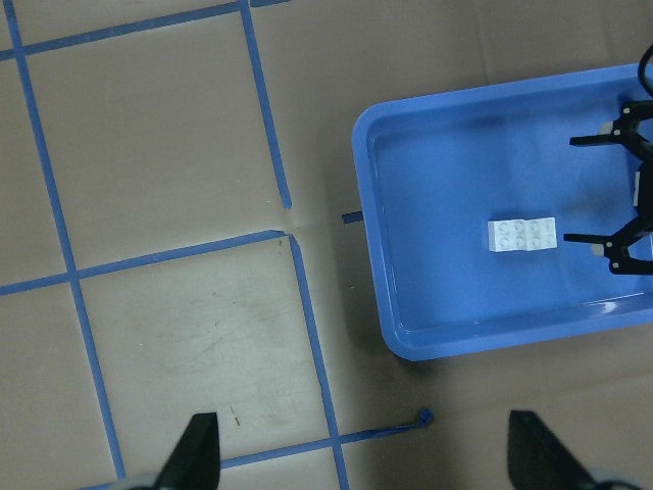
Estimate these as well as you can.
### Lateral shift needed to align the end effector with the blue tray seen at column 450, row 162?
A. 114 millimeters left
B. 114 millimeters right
B. 114 millimeters right

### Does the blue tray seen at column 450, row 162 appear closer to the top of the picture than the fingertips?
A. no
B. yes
B. yes

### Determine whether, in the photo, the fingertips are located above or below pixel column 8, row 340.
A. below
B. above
A. below

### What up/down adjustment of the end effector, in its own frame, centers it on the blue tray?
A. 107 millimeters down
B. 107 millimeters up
B. 107 millimeters up

